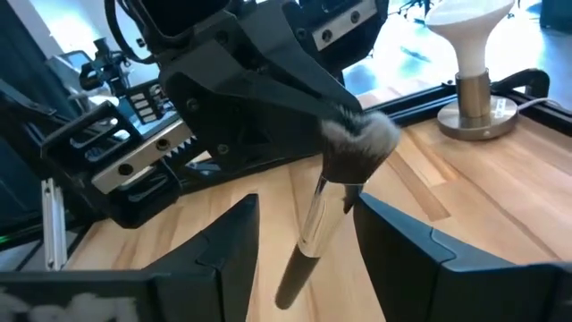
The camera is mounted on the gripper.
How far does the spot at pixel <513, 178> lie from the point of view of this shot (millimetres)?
approx. 321 millimetres
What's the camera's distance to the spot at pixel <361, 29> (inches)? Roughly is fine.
approx. 7 inches
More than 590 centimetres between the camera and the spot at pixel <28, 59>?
nope
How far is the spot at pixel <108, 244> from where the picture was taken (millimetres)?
approx. 455 millimetres
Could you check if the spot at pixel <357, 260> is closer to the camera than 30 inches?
yep
